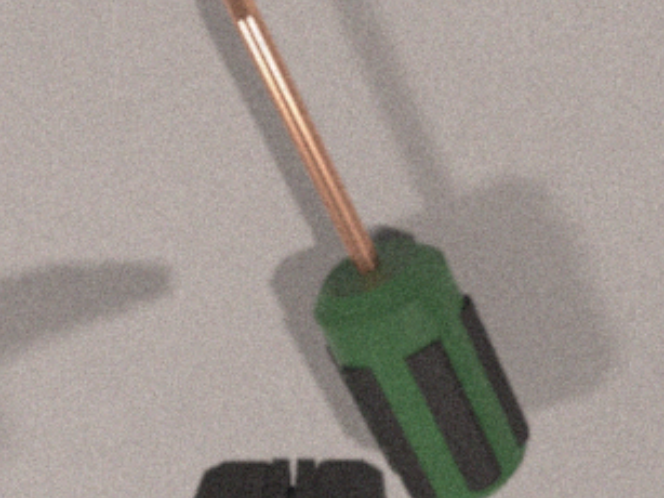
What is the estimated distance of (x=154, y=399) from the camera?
0.166m

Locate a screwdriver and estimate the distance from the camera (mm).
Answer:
(394, 317), 130 mm

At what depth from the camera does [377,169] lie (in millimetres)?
144

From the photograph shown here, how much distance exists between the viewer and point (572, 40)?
0.134m

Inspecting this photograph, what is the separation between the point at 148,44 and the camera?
0.456ft

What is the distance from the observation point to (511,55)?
0.444 feet

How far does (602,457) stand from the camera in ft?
0.540

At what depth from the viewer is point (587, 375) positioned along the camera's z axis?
0.516 ft

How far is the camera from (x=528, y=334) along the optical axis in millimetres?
155
